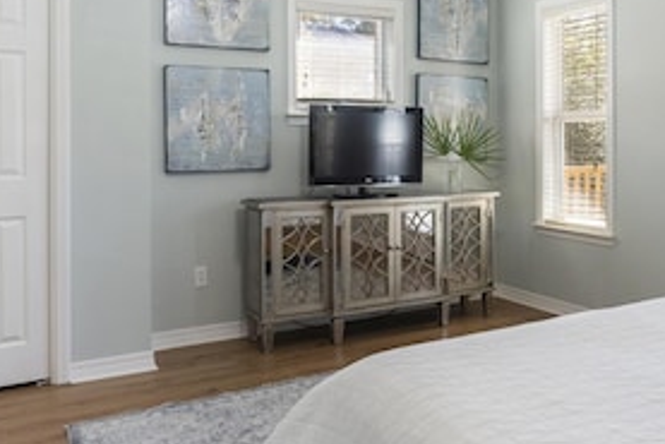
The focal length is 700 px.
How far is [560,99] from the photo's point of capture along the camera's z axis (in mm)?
4498

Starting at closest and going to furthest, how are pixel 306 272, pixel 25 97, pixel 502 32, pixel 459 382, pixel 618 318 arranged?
pixel 459 382
pixel 618 318
pixel 25 97
pixel 306 272
pixel 502 32

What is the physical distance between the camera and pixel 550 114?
456 centimetres

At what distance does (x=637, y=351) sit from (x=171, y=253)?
9.84ft

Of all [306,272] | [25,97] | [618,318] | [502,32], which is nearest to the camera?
[618,318]

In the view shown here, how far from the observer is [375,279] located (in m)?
4.19

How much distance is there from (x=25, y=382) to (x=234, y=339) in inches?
43.3

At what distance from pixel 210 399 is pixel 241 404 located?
0.16 m

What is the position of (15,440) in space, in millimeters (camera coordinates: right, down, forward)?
(-1197, 817, 2998)

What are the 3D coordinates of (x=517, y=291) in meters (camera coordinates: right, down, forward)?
(1.32, 0.48, 4.95)

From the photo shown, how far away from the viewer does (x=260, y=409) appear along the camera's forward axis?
3.16m

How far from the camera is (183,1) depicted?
3942mm

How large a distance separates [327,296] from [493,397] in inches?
110

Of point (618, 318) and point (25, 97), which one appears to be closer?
point (618, 318)

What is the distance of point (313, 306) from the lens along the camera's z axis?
4.08 metres

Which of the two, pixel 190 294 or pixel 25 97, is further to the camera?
pixel 190 294

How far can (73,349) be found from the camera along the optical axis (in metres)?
3.64

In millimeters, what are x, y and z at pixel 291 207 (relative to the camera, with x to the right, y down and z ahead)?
(-207, -94, 3930)

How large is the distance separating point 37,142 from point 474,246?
2579 mm

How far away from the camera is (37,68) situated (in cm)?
343

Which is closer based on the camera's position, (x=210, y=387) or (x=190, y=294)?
(x=210, y=387)

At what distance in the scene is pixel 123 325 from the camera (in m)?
3.74

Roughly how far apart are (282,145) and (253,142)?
0.64ft
